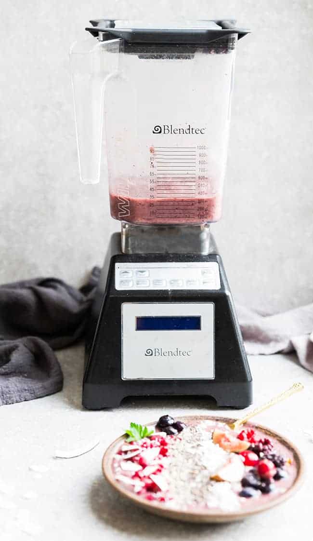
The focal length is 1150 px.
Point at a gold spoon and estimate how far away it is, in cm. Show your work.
Location: (267, 405)
Edges: (229, 428), (302, 385)
Size in pixels = sqrt((302 - 229)^2 + (428 - 385)^2) = 85 px
Real size ≈ 8.3 cm
Distance = focal length * real size / size in pixels = 1150 * 8.3 / 85 = 112.3 cm
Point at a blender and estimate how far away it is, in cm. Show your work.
Location: (159, 209)
Edges: (151, 25), (167, 393)
Size in pixels = sqrt((167 - 151)^2 + (393 - 25)^2) = 368 px
Real size ≈ 38.4 cm
Distance = focal length * real size / size in pixels = 1150 * 38.4 / 368 = 120.0 cm
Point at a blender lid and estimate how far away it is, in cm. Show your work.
Location: (167, 33)
Edges: (86, 29), (250, 30)
Size in pixels = sqrt((250 - 86)^2 + (30 - 29)^2) = 164 px
Real size ≈ 16.4 cm
Distance = focal length * real size / size in pixels = 1150 * 16.4 / 164 = 115.0 cm
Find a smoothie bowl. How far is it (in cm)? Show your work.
Location: (203, 468)
Edges: (102, 464), (300, 473)
Size in pixels = sqrt((300 - 102)^2 + (473 - 464)^2) = 198 px
Real size ≈ 17.7 cm
Distance = focal length * real size / size in pixels = 1150 * 17.7 / 198 = 102.8 cm
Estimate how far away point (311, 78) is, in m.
1.421
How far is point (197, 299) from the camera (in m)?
1.195
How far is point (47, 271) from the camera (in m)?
1.467
